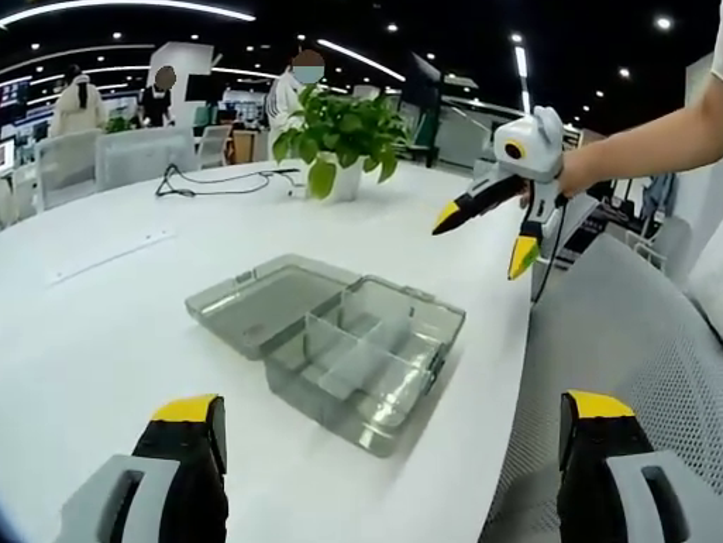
Let me know the depth of the spot at [344, 54].
1. 65.6 ft
2. 14.4 ft
3. 30.8 ft
4. 6.8 ft

2.

Which is the more faraway one, the spot at [396, 26] or the spot at [205, 160]?
1. the spot at [205, 160]
2. the spot at [396, 26]

2.

depth from camera for the spot at [592, 310]
1. 1.7 ft
2. 0.8 ft
3. 1.2 ft

2.

What's the distance to the spot at [519, 48] from the camera position?
1. 10.0 ft
2. 79.8 ft
3. 20.0 ft
4. 39.9 ft

1.

How far away does the spot at [202, 234] sit from the point where this was shot?
1. 3.2 ft
2. 0.8 ft
3. 1.6 ft

3.

Depth reading at the spot at [269, 226]?
1. 0.9 ft
2. 0.6 ft
3. 1.2 ft
4. 1.8 ft

4.

